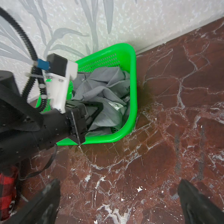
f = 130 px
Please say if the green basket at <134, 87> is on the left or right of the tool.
right

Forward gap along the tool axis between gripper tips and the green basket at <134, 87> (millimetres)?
216

